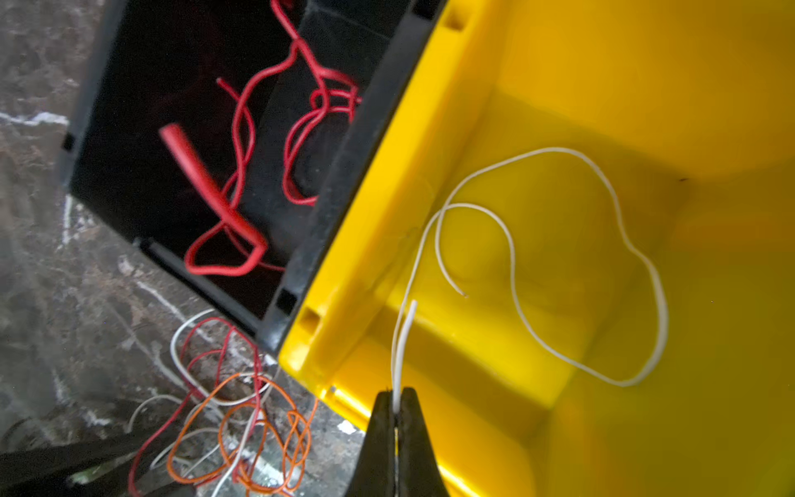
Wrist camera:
### Ignoring left-right and up-down, how far ahead of the fingers along the gripper's axis is the yellow bin at 559,85?
A. 31mm B. 67mm
B

### To center the yellow bin at 559,85 on the gripper's axis, what sideways and vertical motion is required?
A. right: 66mm, down: 92mm B. left: 66mm, up: 92mm C. left: 66mm, down: 92mm D. right: 66mm, up: 92mm
D

### Sideways, where's the black bin at 344,181 compared to the fingertips?
Left: 16mm.

### how far ahead of the gripper tips is the black bin at 344,181 along its axis
A. 36mm B. 18mm
B

